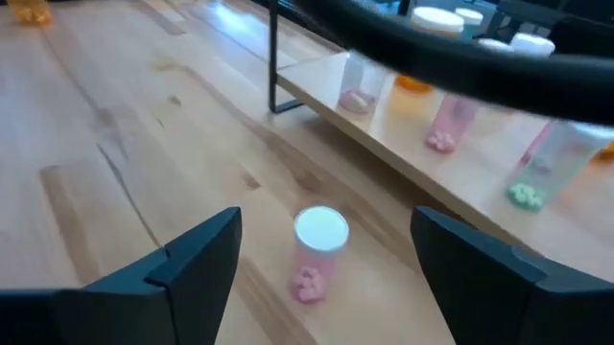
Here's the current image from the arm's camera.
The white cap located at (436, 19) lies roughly 236 millimeters from the fingertips.
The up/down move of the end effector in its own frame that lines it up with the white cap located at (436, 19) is 85 millimeters up.
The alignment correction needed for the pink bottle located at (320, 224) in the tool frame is 3 millimeters to the left and 22 millimeters down.
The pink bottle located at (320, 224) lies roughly 46 millimeters from the fingertips.
